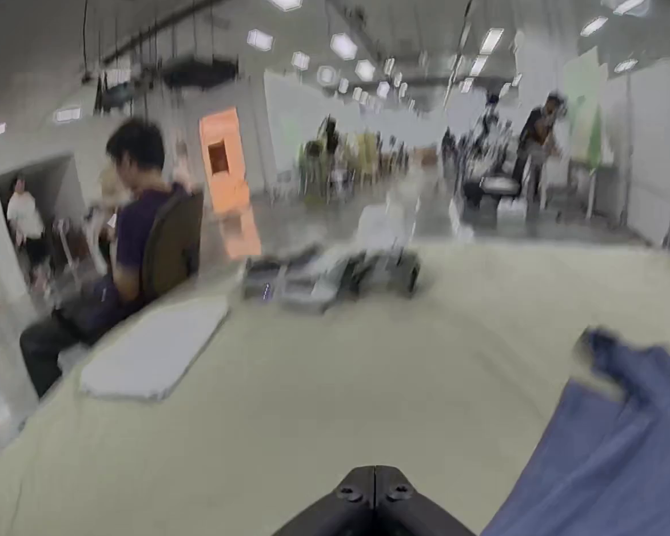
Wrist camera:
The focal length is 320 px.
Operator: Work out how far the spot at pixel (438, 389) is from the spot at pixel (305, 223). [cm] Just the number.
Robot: 385.0
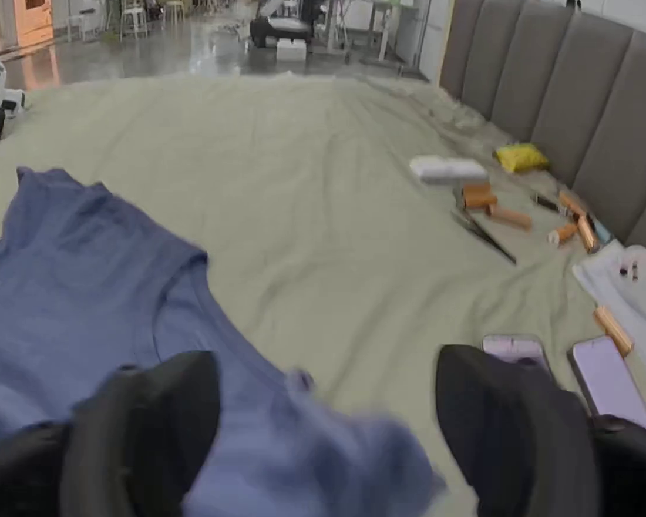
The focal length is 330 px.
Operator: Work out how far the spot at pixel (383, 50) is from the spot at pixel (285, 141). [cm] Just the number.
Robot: 341.6
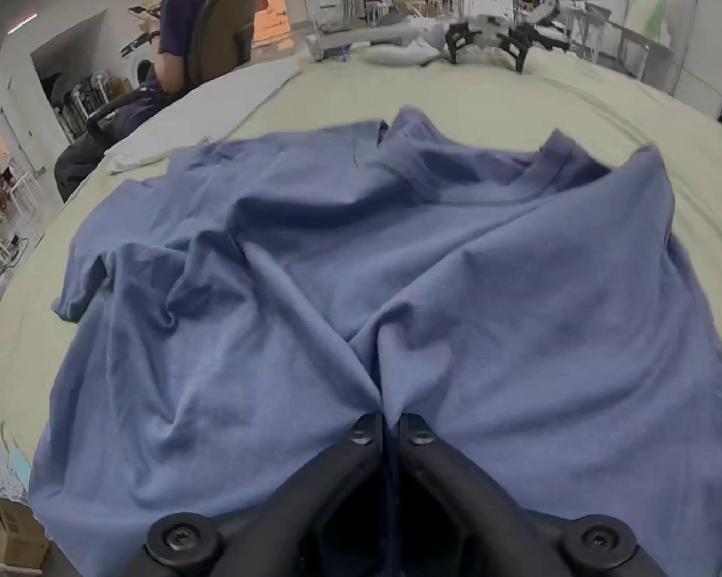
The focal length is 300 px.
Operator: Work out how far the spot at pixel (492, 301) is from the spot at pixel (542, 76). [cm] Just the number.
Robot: 61.8
